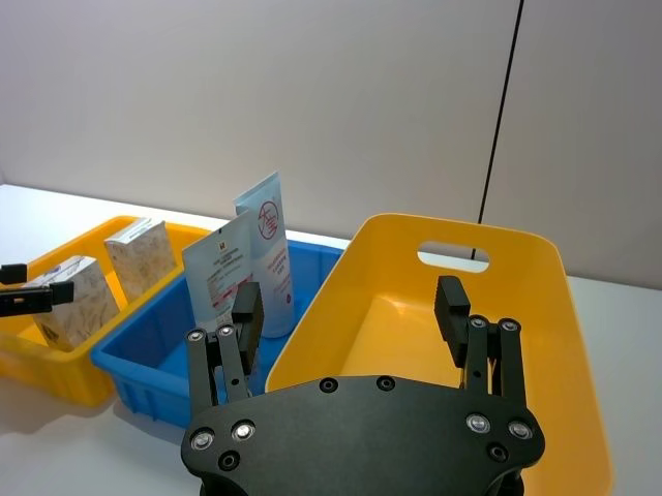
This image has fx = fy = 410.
Range to the spot at 464,48? Give it in millimetres.
477 mm
What distance separates the spot at 535,157 from the camera? Give it in millimetres.
517 mm
Determine whether the spot at 430,109 is positioned at a distance of less than 200 mm from the camera.
no
